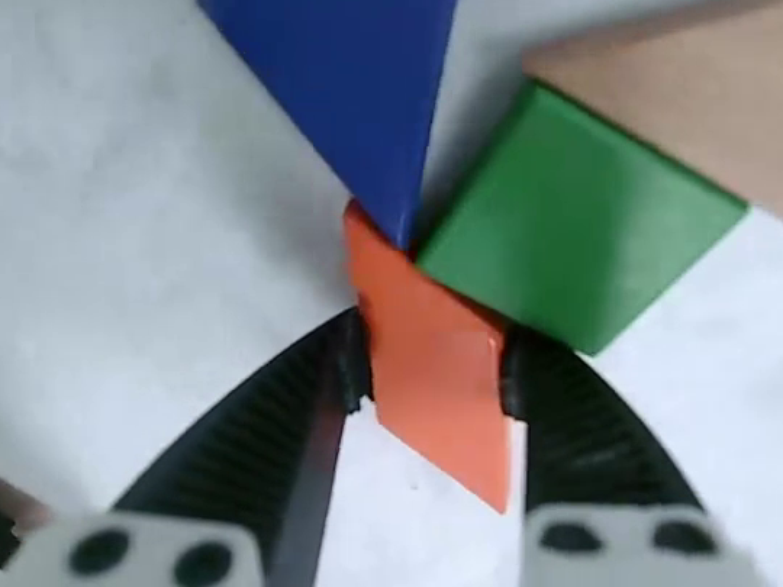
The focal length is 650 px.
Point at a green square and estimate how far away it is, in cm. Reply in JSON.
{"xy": [574, 223], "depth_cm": 9.9}
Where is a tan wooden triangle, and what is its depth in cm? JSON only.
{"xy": [711, 80], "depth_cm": 8.4}
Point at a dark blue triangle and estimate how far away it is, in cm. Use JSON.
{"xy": [337, 7], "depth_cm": 8.7}
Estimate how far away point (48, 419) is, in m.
0.16
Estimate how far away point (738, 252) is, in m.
0.10
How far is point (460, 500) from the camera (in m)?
0.15
